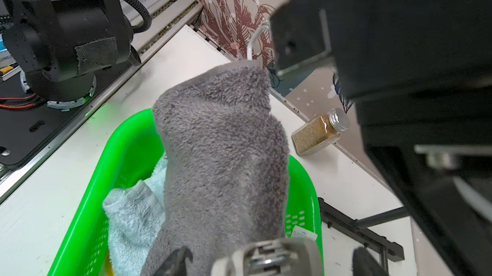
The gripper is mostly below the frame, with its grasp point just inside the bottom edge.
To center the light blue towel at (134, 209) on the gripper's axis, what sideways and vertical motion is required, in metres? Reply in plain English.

Aligning the claw with the light blue towel at (134, 209) in the gripper frame takes 0.11 m left and 0.07 m down.

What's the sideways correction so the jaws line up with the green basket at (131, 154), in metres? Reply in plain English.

The lateral move that lines the hand up with the green basket at (131, 154) is 0.15 m left.

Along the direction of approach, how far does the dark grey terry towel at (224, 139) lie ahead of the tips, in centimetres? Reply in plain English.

Along where the gripper points, the separation between its tips and the dark grey terry towel at (224, 139) is 6 cm.

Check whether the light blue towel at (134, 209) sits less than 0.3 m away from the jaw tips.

yes

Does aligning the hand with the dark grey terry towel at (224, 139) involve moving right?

no

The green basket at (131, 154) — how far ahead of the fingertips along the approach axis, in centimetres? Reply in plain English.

Depth-wise, along the approach, the green basket at (131, 154) lies in front of the fingers by 15 cm.

